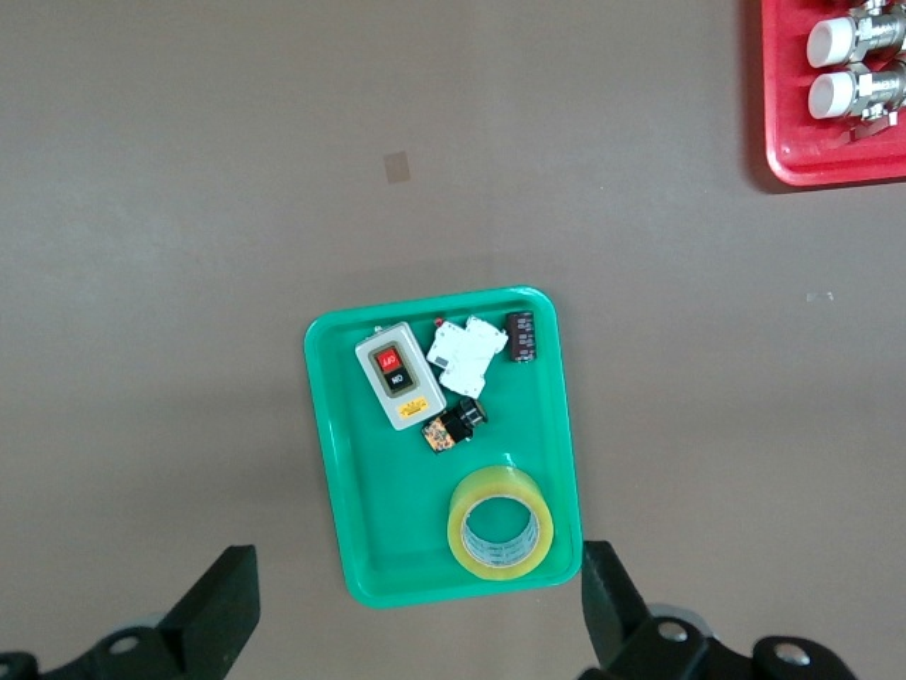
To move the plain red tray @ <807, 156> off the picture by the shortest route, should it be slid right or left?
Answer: right
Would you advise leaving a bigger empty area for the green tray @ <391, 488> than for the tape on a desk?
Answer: yes
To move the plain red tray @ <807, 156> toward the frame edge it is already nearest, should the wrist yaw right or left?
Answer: left
